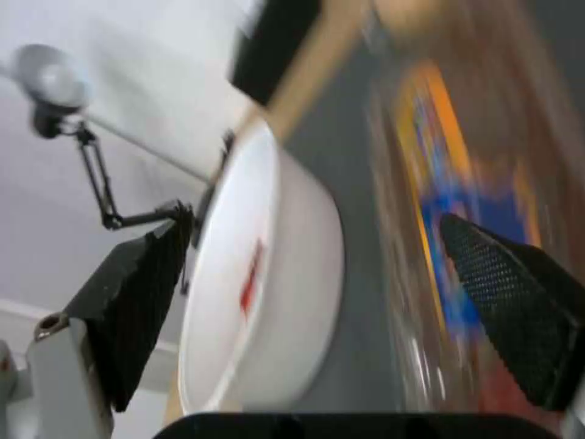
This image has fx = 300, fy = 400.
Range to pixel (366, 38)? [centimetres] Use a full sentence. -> The distance from the camera to pixel (366, 38) is 32.5 centimetres.
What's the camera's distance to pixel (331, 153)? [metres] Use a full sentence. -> The distance between the lens and pixel (331, 153) is 0.333 metres.
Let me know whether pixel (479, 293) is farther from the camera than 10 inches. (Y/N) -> N
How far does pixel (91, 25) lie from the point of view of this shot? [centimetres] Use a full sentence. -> The camera is separated from pixel (91, 25) by 63.4 centimetres.
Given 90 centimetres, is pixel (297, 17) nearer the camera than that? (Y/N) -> Y
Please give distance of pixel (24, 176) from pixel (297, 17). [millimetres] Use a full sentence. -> From pixel (24, 176) to pixel (297, 17) it is 998 millimetres.
